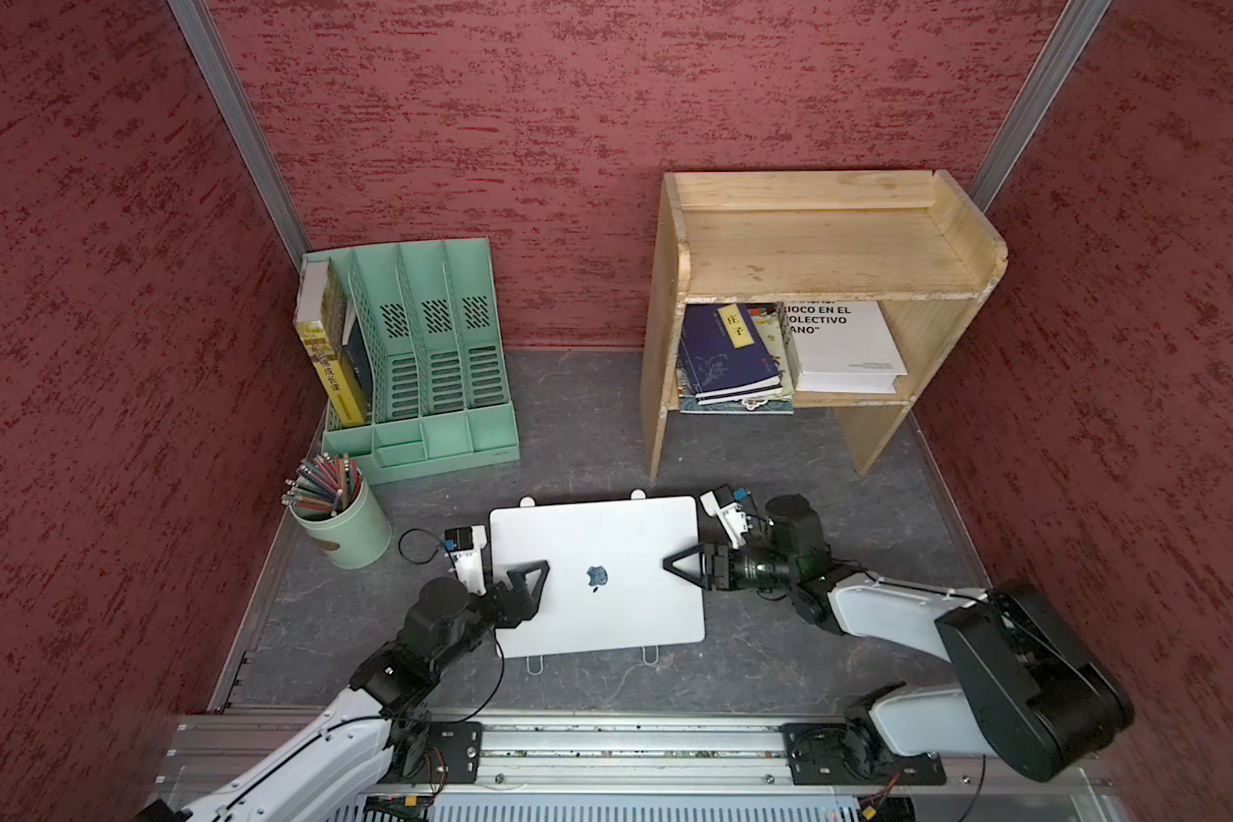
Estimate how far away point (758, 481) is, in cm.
103.3
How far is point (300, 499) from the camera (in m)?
0.83
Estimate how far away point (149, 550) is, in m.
0.72
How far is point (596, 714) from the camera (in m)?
0.80
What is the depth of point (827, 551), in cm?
72.4
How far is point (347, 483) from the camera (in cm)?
86.3
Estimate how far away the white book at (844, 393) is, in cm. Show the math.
Physical span ≈ 15.1 cm
Opposite edges: (796, 393), (893, 393)
Span in the image = 893 - 796 = 97 px
Focal length ≈ 570 px
Distance from the camera = focal length * physical span / span in the image = 570 * 15.1 / 97 = 88.7 cm
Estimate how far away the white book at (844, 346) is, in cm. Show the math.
Physical span ≈ 17.4 cm
Opposite edges: (788, 346), (899, 346)
Span in the image = 899 - 788 = 111 px
Distance from the camera = focal length * physical span / span in the image = 570 * 17.4 / 111 = 89.4 cm
